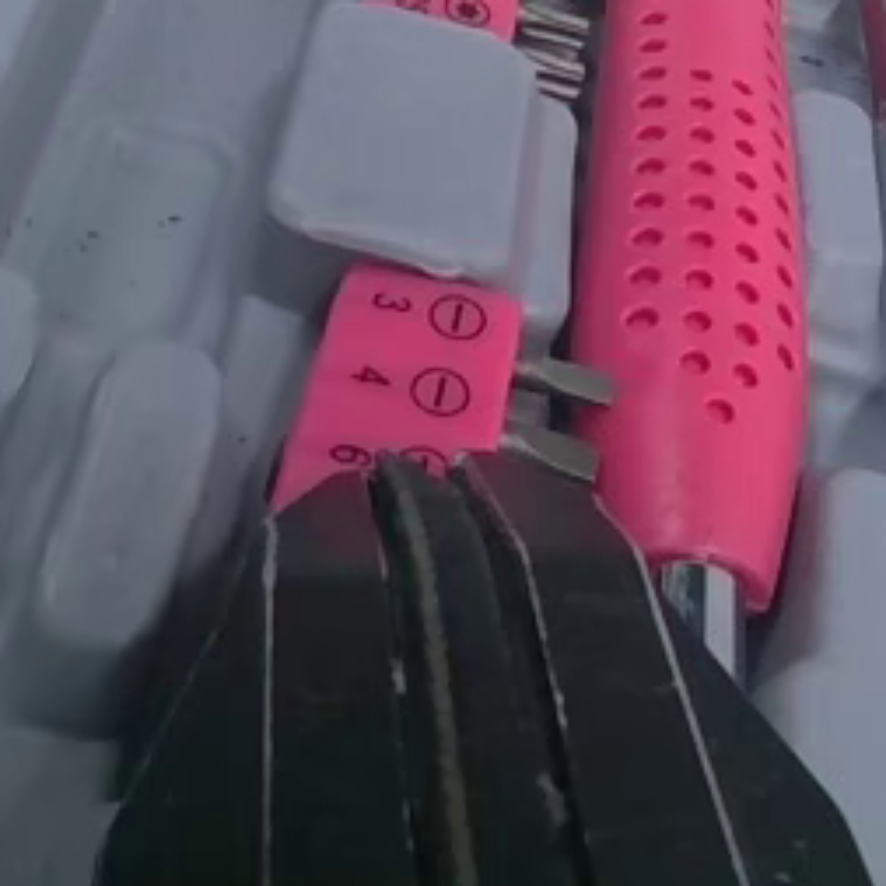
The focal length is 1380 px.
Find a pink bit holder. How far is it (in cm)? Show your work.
Position in the image: (411, 407)
Edge pixels: (309, 380), (507, 425)
Size in the image = √((507 − 309)² + (425 − 380)²) = 203 px
Actual size ≈ 1.6 cm
Distance from the camera = focal length × actual size / size in the image = 1380 × 1.6 / 203 = 10.9 cm
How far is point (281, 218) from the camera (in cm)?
11.4
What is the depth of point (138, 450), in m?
0.105
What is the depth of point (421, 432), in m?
0.107
